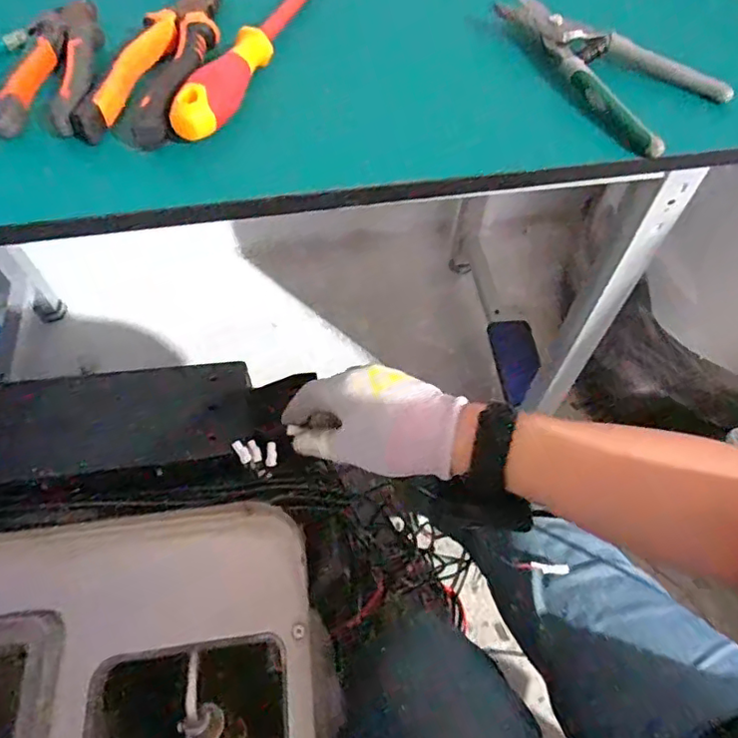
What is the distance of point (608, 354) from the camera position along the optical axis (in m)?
0.996

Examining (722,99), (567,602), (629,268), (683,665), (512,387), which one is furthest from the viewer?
(512,387)

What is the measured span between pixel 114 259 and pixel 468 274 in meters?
0.743

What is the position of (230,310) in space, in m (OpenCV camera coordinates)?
(-0.286, -0.129, 1.257)

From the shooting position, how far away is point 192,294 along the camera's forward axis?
4.216 ft

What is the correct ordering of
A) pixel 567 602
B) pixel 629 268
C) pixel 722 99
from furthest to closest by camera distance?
1. pixel 629 268
2. pixel 567 602
3. pixel 722 99

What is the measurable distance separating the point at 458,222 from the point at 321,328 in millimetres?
362

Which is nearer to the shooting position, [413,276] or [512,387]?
[512,387]

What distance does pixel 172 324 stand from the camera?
4.032ft

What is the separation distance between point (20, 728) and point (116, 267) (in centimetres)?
103.7

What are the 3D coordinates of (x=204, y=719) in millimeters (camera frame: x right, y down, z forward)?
(-101, 218, 393)

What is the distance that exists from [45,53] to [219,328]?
824 millimetres

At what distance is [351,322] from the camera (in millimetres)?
1191

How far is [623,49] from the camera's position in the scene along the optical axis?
17.08 inches

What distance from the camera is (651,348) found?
3.094 feet

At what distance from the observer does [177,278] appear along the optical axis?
1.300 m

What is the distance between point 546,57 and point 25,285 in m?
1.008

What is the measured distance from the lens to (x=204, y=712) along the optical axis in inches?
15.61

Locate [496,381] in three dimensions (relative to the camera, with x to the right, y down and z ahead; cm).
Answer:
(22.3, 1.8, 101.0)

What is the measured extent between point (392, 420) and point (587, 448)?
0.125m

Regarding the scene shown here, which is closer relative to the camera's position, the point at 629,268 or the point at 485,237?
the point at 629,268

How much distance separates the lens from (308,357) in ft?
3.883

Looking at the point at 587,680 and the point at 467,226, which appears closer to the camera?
the point at 587,680
